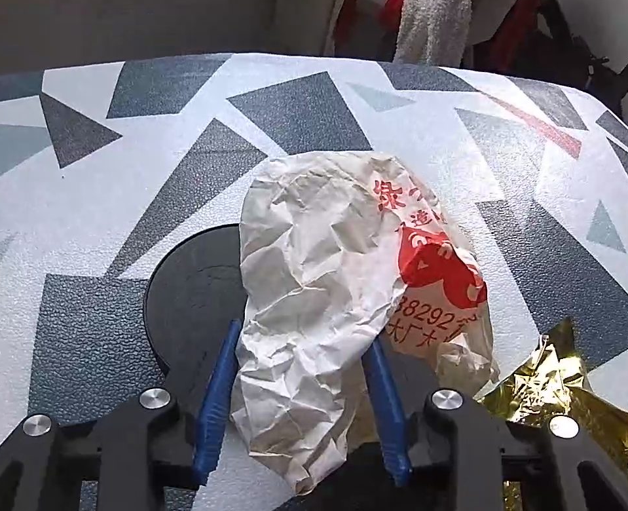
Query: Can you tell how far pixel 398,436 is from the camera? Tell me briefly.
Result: Maybe 8 cm.
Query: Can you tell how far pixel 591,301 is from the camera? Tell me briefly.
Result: Maybe 22 cm.
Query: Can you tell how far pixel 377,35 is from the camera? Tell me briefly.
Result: Maybe 84 cm.
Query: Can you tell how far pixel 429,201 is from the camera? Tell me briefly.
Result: Maybe 15 cm.
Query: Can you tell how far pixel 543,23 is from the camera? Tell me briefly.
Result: Maybe 102 cm.
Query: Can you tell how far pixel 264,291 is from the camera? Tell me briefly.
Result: Maybe 12 cm.
